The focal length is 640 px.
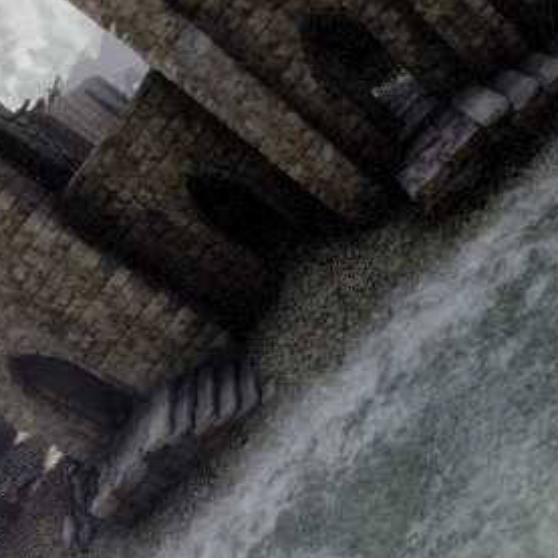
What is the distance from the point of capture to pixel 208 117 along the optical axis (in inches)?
675

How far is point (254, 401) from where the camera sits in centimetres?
1680

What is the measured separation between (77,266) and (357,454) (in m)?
8.89

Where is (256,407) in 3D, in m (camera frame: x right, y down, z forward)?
(-0.53, 3.39, 16.91)

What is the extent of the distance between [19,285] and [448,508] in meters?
12.2

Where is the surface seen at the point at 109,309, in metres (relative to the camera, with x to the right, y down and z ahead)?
(-4.55, 0.85, 18.00)

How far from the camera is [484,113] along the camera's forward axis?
14.6 metres

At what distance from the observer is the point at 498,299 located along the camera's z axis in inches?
510

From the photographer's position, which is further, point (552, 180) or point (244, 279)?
point (244, 279)

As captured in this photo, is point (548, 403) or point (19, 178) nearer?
point (548, 403)

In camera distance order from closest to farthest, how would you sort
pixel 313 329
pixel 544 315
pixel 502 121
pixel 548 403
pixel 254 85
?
pixel 548 403
pixel 544 315
pixel 502 121
pixel 254 85
pixel 313 329

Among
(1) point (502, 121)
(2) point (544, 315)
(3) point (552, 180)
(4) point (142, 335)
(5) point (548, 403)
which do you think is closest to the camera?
(5) point (548, 403)

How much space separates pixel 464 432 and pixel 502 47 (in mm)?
9610

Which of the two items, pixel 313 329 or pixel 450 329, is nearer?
pixel 450 329

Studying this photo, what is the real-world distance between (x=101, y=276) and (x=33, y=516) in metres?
10.3

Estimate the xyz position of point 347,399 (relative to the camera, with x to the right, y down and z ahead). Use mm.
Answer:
(1625, 2811, 14784)

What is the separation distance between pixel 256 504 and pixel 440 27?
39.9ft

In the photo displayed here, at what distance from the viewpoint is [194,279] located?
1907 cm

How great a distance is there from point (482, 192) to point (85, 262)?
33.6 feet

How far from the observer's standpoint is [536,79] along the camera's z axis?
14677 millimetres

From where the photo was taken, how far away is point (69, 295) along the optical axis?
58.2ft

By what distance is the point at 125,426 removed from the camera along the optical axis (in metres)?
19.8

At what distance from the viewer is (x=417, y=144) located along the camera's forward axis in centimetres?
1660
